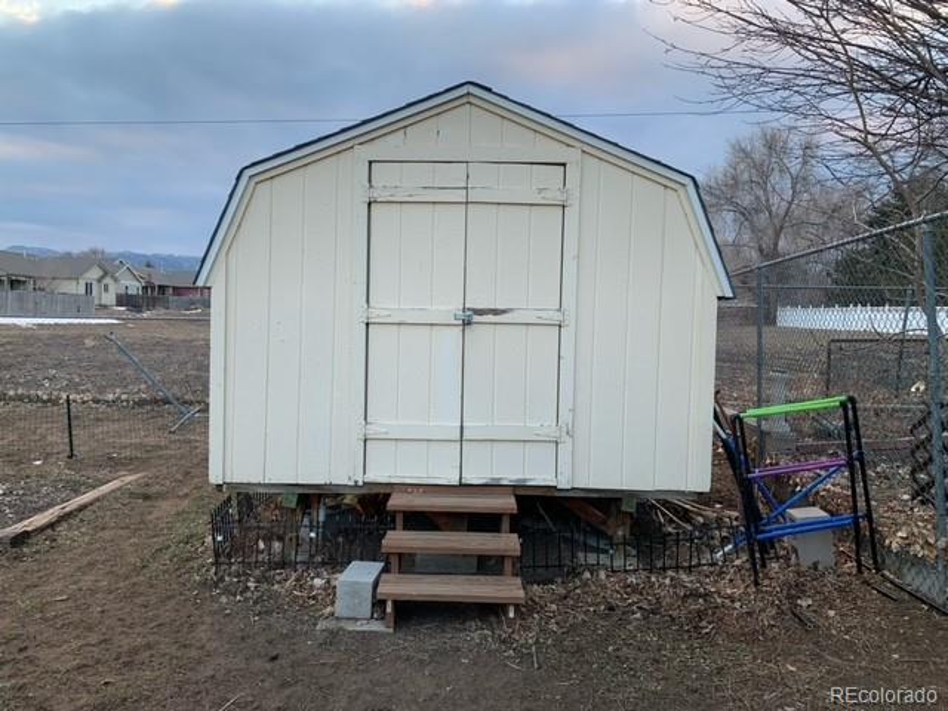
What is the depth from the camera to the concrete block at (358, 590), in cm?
400.0
